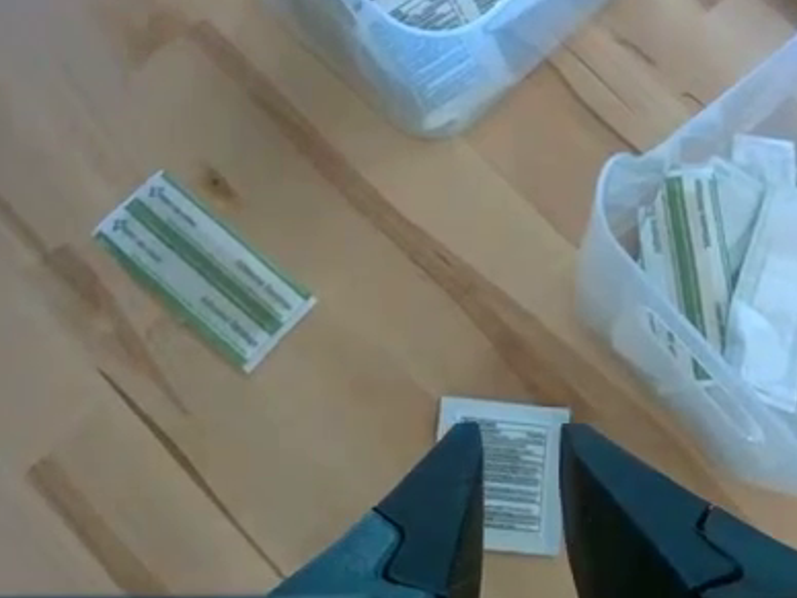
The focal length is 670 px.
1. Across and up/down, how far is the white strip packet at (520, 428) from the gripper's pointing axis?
0.8 centimetres to the right; 6.7 centimetres down
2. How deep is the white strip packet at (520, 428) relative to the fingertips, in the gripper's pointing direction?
13.9 centimetres
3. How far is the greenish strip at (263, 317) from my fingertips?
18.6 centimetres
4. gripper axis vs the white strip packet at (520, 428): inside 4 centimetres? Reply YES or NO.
NO
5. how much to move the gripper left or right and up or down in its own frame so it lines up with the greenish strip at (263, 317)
9.4 centimetres to the left; 2.8 centimetres down
